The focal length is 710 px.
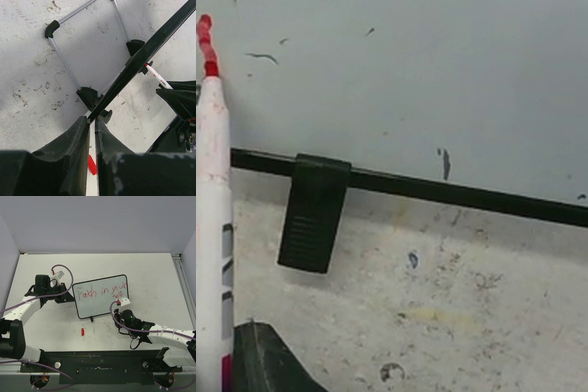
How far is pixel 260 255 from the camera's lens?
0.195m

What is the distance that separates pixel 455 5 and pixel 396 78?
0.065 ft

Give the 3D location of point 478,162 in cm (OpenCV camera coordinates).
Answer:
(1.9, -0.7, 17.2)

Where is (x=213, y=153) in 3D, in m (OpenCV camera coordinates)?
(-0.037, -0.009, 0.143)

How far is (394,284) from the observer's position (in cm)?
19.7

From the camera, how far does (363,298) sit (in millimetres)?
196

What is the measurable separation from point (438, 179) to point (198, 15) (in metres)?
0.067

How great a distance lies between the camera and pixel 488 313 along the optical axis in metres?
0.199

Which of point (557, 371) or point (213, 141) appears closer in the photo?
point (213, 141)

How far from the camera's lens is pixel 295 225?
17.2 centimetres

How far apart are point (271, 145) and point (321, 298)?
0.048 metres

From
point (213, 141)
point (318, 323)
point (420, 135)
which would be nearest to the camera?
point (213, 141)

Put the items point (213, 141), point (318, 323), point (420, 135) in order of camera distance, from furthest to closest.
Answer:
point (318, 323), point (420, 135), point (213, 141)

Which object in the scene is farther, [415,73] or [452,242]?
[452,242]

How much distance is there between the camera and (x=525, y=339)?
19.8 centimetres

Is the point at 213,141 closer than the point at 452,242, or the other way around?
the point at 213,141

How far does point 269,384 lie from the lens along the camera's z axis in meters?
0.098

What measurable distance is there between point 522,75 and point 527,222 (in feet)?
0.193

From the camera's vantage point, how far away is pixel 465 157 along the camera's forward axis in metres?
0.171

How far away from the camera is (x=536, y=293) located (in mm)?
201

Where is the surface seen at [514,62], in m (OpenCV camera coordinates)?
(0.023, -0.027, 0.154)

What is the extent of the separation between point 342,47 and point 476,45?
2.7 cm

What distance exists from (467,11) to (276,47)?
0.040 metres
